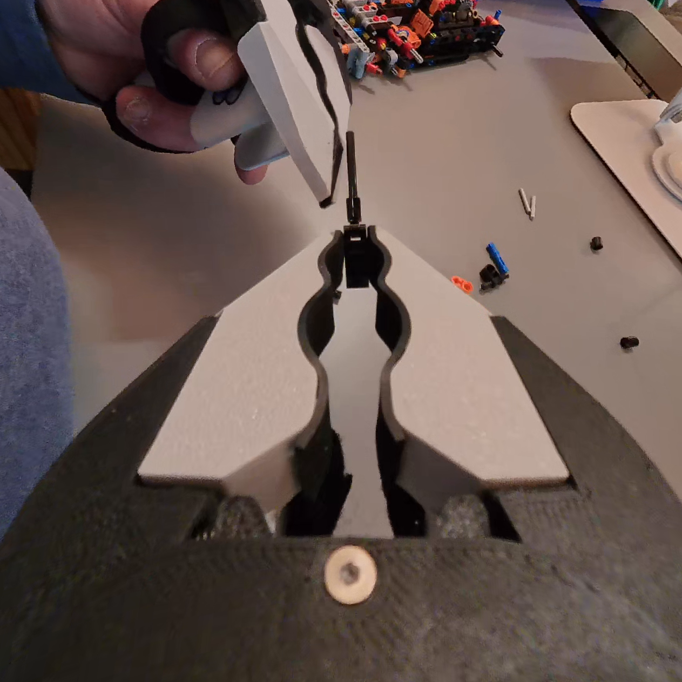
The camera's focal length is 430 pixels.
What margin of depth does the spot at <32, 292> have over the spot at <231, 329>?
(A) 3.7 centimetres
(B) 8.8 centimetres
(C) 2.4 centimetres
(D) 5.7 centimetres
(B)
Which object lies further away from the lens, the spot at <423, 405> or the spot at <193, 11>?
(A) the spot at <423, 405>
(B) the spot at <193, 11>
(B)
What's the depth of the spot at <82, 351> in this frame?
(A) 21.9 centimetres
(B) 12.4 centimetres
(A)
What is the distance between the camera and the spot at <553, 340>?
(A) 28.1 centimetres
(B) 14.8 centimetres
(A)
